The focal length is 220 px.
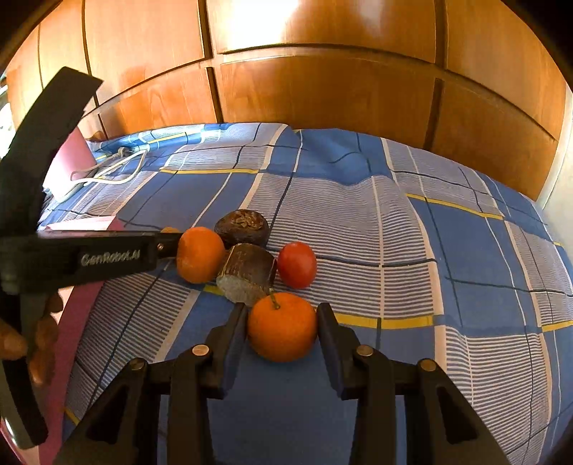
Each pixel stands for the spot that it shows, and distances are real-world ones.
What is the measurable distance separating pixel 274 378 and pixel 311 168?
217mm

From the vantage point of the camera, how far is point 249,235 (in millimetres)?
158

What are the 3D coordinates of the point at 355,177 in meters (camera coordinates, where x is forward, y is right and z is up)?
(0.223, 0.082, 0.079)

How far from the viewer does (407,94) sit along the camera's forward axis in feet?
0.794

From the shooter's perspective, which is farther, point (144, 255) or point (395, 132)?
point (395, 132)

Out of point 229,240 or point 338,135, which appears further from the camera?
point 338,135

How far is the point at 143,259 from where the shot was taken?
96mm

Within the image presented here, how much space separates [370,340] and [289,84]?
36.5cm

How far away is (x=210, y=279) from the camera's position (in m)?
0.146

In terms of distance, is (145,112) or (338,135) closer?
(338,135)

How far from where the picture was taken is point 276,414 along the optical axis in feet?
0.307

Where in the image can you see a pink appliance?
(73, 157)

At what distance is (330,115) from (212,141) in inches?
7.89

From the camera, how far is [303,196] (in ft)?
0.699

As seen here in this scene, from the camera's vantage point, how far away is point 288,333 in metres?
0.100

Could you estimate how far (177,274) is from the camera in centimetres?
16.2

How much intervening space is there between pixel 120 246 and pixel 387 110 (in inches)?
15.14

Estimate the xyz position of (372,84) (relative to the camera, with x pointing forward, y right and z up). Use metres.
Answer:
(0.250, 0.143, 0.258)
